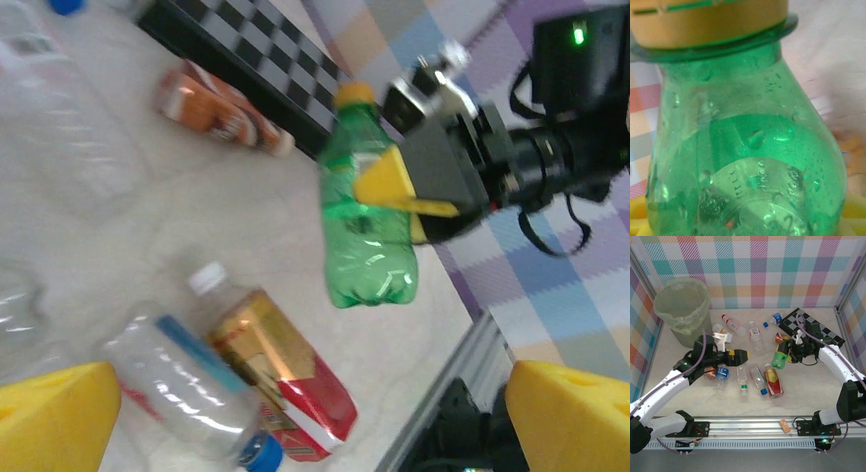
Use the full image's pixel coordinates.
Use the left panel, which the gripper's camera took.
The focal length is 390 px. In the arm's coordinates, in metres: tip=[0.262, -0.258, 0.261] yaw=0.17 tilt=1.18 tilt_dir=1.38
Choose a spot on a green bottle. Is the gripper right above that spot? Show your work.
Green bottle: pixel (364, 210)
Where the gripper would land: (63, 451)
Offset right in the image ≈ 0.096 m
Offset up in the image ≈ 0.133 m
Image right, in the arm's axes = (cos(yaw), sin(yaw)) = (cos(0.17), sin(0.17)) = (0.986, 0.169)
Image up, in the arm's axes = (-sin(yaw), cos(yaw)) = (-0.169, 0.986)
Move = offset right × image right + offset up × image up = 0.096 × (0.986, 0.169) + 0.133 × (-0.169, 0.986) = (0.072, 0.147) m
New position = tip + move = (0.262, -0.258) + (0.072, 0.147) = (0.334, -0.111) m
Distance to move = √(0.072² + 0.147²) = 0.164 m
Lined up (within 0.02 m)? 0.164 ≥ 0.02, so no
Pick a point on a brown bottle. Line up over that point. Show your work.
Brown bottle: pixel (212, 109)
Where the gripper would land: (63, 451)
Offset right in the image ≈ 0.026 m
Offset up in the image ≈ 0.293 m
Image right, in the arm's axes = (cos(yaw), sin(yaw)) = (cos(0.17), sin(0.17)) = (0.986, 0.169)
Image up, in the arm's axes = (-sin(yaw), cos(yaw)) = (-0.169, 0.986)
Move = offset right × image right + offset up × image up = 0.026 × (0.986, 0.169) + 0.293 × (-0.169, 0.986) = (-0.024, 0.293) m
New position = tip + move = (0.262, -0.258) + (-0.024, 0.293) = (0.238, 0.035) m
Distance to move = √((-0.024)² + 0.293²) = 0.294 m
Lined up before moving (within 0.02 m)? 0.294 ≥ 0.02, so no
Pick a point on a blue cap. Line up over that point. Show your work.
Blue cap: pixel (258, 456)
Where the gripper would land: (63, 451)
Offset right in the image ≈ 0.125 m
Offset up in the image ≈ 0.001 m
Image right, in the arm's axes = (cos(yaw), sin(yaw)) = (cos(0.17), sin(0.17)) = (0.986, 0.169)
Image up, in the arm's axes = (-sin(yaw), cos(yaw)) = (-0.169, 0.986)
Move = offset right × image right + offset up × image up = 0.125 × (0.986, 0.169) + 0.001 × (-0.169, 0.986) = (0.123, 0.022) m
New position = tip + move = (0.262, -0.258) + (0.123, 0.022) = (0.385, -0.236) m
Distance to move = √(0.123² + 0.022²) = 0.125 m
Lined up before moving (within 0.02 m)? 0.125 ≥ 0.02, so no
